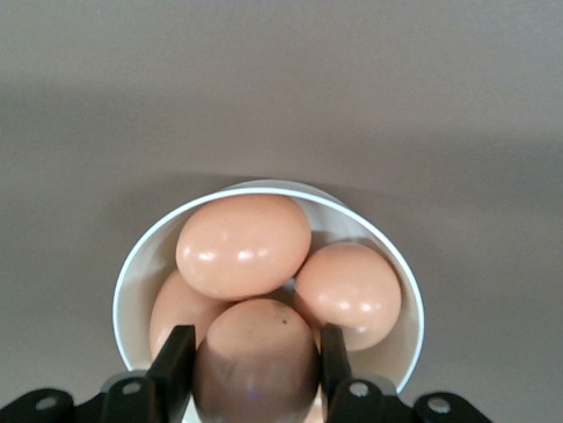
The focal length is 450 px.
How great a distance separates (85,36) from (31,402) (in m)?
0.136

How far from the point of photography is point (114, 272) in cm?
21.6

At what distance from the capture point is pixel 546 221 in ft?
0.633

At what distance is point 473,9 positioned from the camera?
0.165 metres

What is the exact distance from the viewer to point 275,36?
6.80 inches

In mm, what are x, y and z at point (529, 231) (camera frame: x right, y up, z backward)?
(109, -9, -195)

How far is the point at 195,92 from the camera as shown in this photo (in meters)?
0.182

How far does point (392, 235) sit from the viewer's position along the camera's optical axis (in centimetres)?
19.9

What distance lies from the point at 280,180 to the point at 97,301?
0.361 ft

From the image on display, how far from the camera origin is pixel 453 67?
173mm

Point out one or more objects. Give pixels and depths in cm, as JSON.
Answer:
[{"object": "orange-brown egg", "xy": [254, 370], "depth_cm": 13.3}, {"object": "bowl", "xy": [136, 279], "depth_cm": 17.9}]

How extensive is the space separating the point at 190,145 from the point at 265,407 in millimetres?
109

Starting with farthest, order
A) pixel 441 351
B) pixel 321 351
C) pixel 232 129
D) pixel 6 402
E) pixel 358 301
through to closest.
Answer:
pixel 6 402 → pixel 441 351 → pixel 232 129 → pixel 358 301 → pixel 321 351

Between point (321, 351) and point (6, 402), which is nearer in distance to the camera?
point (321, 351)

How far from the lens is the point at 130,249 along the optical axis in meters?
0.211

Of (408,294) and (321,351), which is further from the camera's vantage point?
(408,294)

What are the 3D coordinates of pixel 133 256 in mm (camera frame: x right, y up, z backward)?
(-54, -16, -166)

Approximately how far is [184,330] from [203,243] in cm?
3.0
